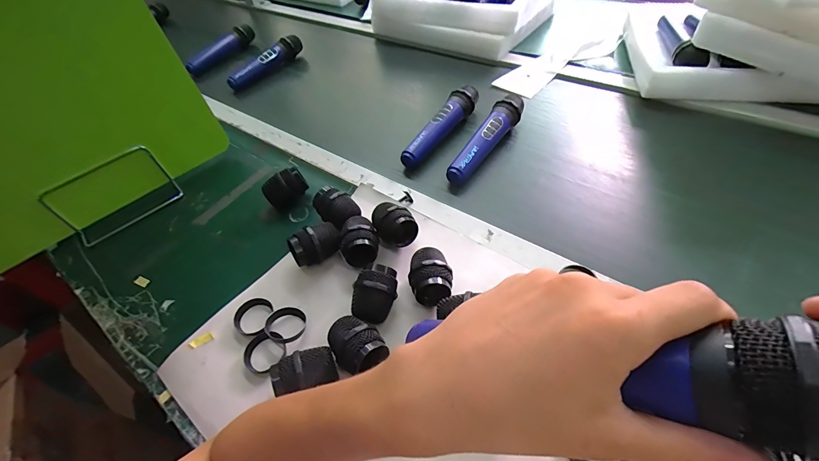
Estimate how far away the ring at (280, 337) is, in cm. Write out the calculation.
Endpoints: (263, 327), (305, 327)
Physical span ≈ 4.8 cm
Apparent span = 305 - 263 = 42 px
Focal length ≈ 360 px
Depth = focal length · physical span / apparent span = 360 · 4.8 / 42 = 41.1 cm
